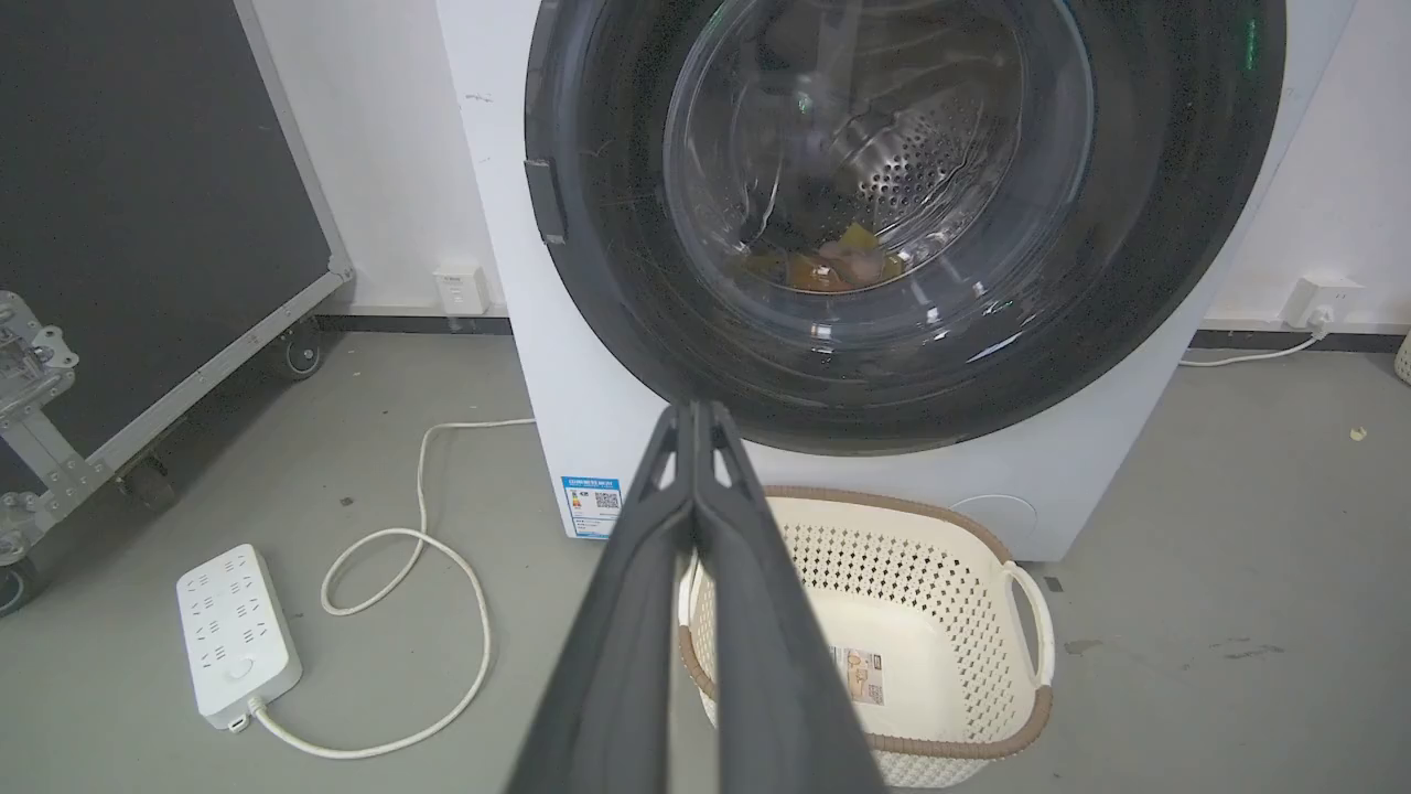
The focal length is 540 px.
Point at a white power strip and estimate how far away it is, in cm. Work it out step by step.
Pixel: (243, 657)
Endpoints: (189, 656), (284, 622)
Size in the image = √((284 - 189)² + (656 - 622)²) = 101 px
True size ≈ 10.8 cm
Depth = focal length · true size / size in the image = 540 · 10.8 / 101 = 57.7 cm
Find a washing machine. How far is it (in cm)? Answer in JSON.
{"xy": [869, 213], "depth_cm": 46.0}
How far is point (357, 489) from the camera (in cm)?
83.2
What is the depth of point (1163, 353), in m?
0.463
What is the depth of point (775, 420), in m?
0.497
